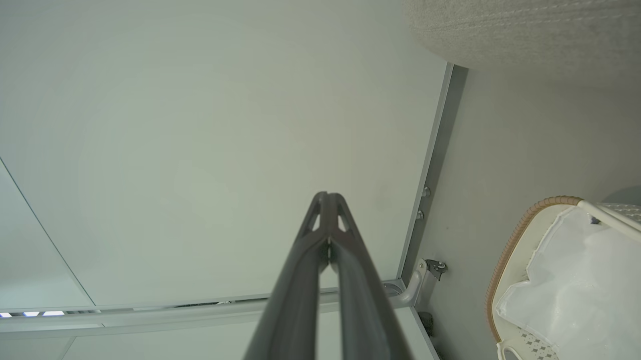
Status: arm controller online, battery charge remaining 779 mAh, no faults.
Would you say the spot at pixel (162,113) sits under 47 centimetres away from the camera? no
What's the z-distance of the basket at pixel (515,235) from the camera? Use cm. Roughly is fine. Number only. 37
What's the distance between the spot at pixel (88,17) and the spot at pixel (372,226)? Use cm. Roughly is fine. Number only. 92
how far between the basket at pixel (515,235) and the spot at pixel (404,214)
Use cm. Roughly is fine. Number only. 47
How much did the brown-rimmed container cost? The photo doesn't show its price, so I can't tell.
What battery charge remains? The remaining battery charge is 779 mAh.
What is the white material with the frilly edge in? It is inside a pale container with a tan rim.
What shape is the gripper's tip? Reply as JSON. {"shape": "tapered to a narrow point"}
